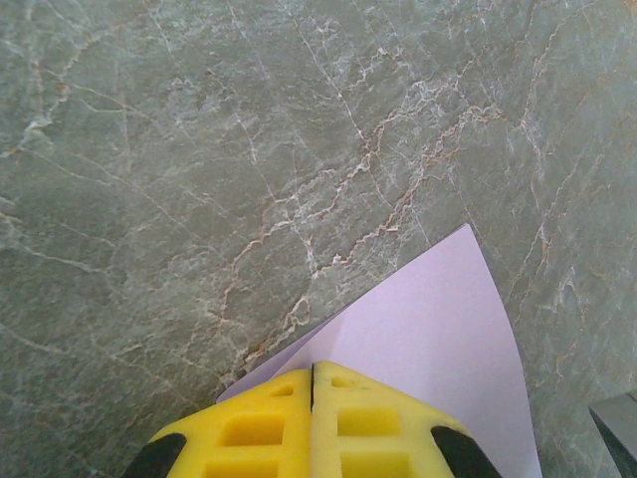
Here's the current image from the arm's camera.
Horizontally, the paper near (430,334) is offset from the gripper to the right.
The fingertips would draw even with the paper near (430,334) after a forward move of 26 millimetres.
